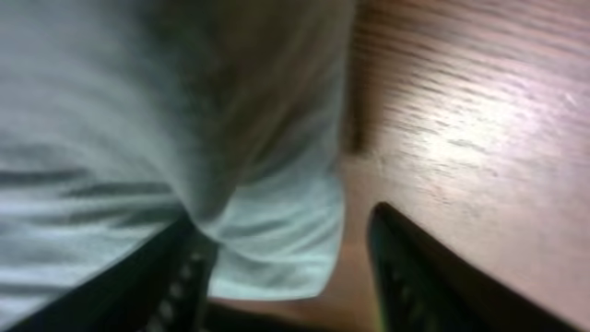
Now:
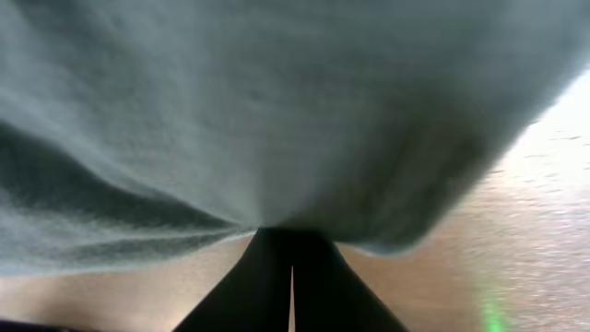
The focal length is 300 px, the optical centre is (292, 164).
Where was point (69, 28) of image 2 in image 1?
out of view
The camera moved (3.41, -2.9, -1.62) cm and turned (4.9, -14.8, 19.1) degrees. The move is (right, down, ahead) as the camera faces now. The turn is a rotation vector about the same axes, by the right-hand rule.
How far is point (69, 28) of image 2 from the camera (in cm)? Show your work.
Match in image 1: out of view, so can't triangulate
Estimated depth ≈ 7.1 cm
